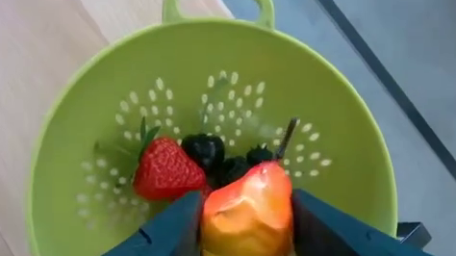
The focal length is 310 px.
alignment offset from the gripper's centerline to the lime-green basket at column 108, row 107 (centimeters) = left 5.9; up 2.7
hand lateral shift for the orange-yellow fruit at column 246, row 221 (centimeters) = left 0.2
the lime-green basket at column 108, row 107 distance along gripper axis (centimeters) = 3.9
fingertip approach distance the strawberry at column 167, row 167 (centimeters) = 4.2
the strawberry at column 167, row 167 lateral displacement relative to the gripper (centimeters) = left 3.5
